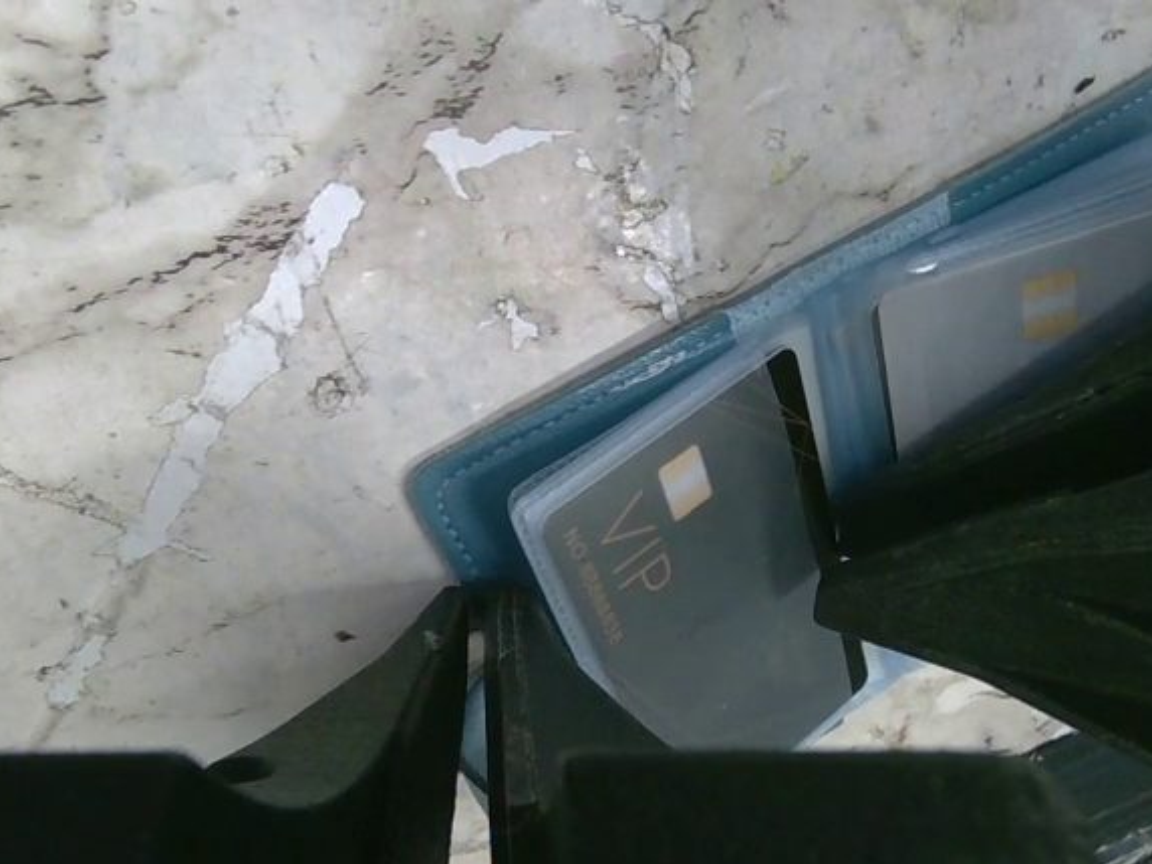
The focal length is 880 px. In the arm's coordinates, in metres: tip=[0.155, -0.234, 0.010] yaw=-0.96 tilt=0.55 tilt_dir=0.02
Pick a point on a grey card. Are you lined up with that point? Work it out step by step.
Grey card: pixel (1028, 323)
Where the gripper would land: (474, 594)
Offset right in the image ≈ 0.096 m
Offset up in the image ≈ 0.044 m
Image right, in the arm's axes = (cos(yaw), sin(yaw)) = (cos(-0.96), sin(-0.96)) = (0.574, -0.819)
Image up, in the arm's axes = (-sin(yaw), cos(yaw)) = (0.819, 0.574)
Move = offset right × image right + offset up × image up = 0.096 × (0.574, -0.819) + 0.044 × (0.819, 0.574) = (0.091, -0.053) m
New position = tip + move = (0.155, -0.234) + (0.091, -0.053) = (0.246, -0.287) m
Length of the move = √(0.091² + (-0.053)²) = 0.105 m
Lined up (within 0.02 m)? 0.105 ≥ 0.02, so no
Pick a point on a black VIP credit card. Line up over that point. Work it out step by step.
Black VIP credit card: pixel (691, 577)
Where the gripper would land: (474, 594)
Offset right in the image ≈ 0.036 m
Offset up in the image ≈ 0.003 m
Image right, in the arm's axes = (cos(yaw), sin(yaw)) = (cos(-0.96), sin(-0.96)) = (0.574, -0.819)
Image up, in the arm's axes = (-sin(yaw), cos(yaw)) = (0.819, 0.574)
Move = offset right × image right + offset up × image up = 0.036 × (0.574, -0.819) + 0.003 × (0.819, 0.574) = (0.023, -0.028) m
New position = tip + move = (0.155, -0.234) + (0.023, -0.028) = (0.178, -0.262) m
Length of the move = √(0.023² + (-0.028)²) = 0.036 m
Lined up before moving (within 0.02 m)? 0.036 ≥ 0.02, so no
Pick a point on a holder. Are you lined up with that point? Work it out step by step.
Holder: pixel (544, 454)
Where the gripper would land: (474, 594)
Offset right in the image ≈ 0.011 m
Offset up in the image ≈ 0.026 m
Image right, in the arm's axes = (cos(yaw), sin(yaw)) = (cos(-0.96), sin(-0.96)) = (0.574, -0.819)
Image up, in the arm's axes = (-sin(yaw), cos(yaw)) = (0.819, 0.574)
Move = offset right × image right + offset up × image up = 0.011 × (0.574, -0.819) + 0.026 × (0.819, 0.574) = (0.028, 0.006) m
New position = tip + move = (0.155, -0.234) + (0.028, 0.006) = (0.183, -0.228) m
Length of the move = √(0.028² + 0.006²) = 0.029 m
Lined up (within 0.02 m)? 0.029 ≥ 0.02, so no
